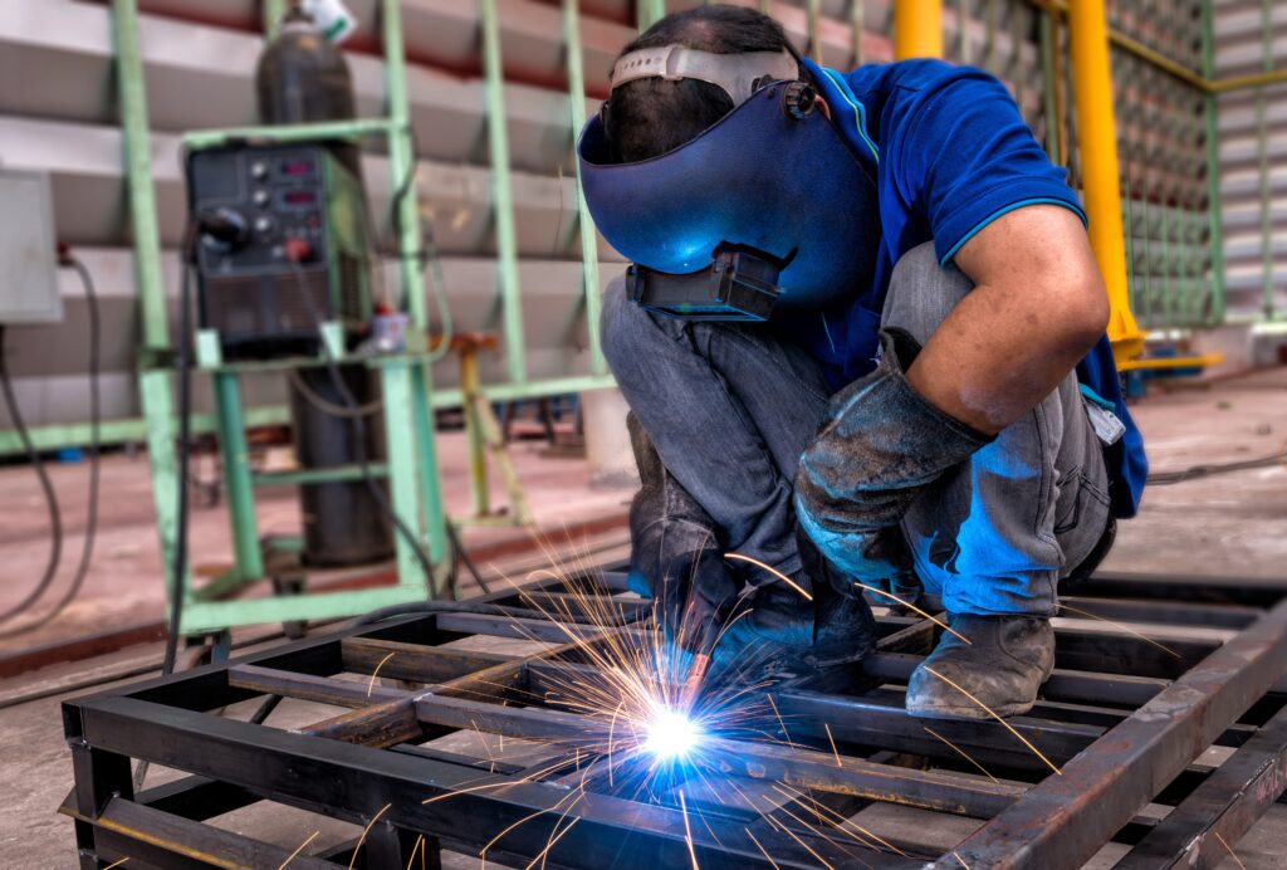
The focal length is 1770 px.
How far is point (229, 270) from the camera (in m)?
3.565
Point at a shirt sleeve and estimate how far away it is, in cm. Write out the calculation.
Pixel: (970, 160)
Edge pixels: (921, 88), (1084, 221)
Size in the image = √((1084 - 921)² + (221 - 88)²) = 210 px
Physical size ≈ 22.2 cm
Distance from the camera = focal length × physical size / size in the image = 1770 × 22.2 / 210 = 187.1 cm
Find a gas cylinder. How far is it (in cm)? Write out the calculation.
Pixel: (313, 395)
Edge pixels: (298, 9), (347, 561)
Size in the image = √((347 - 298)² + (561 - 9)²) = 554 px
Physical size ≈ 136.0 cm
Distance from the camera = focal length × physical size / size in the image = 1770 × 136.0 / 554 = 434.5 cm
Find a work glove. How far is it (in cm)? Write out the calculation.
Pixel: (875, 468)
Edge pixels: (845, 570), (914, 338)
Size in the image = √((914 - 845)² + (570 - 338)²) = 242 px
Physical size ≈ 25.5 cm
Distance from the camera = focal length × physical size / size in the image = 1770 × 25.5 / 242 = 186.5 cm
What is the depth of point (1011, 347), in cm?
176.8
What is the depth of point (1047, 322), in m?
1.754
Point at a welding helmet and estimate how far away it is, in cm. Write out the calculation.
Pixel: (735, 198)
Edge pixels: (586, 125), (871, 262)
Size in the image = √((871 - 586)² + (262 - 125)²) = 316 px
Physical size ≈ 33.9 cm
Distance from the camera = focal length × physical size / size in the image = 1770 × 33.9 / 316 = 189.9 cm
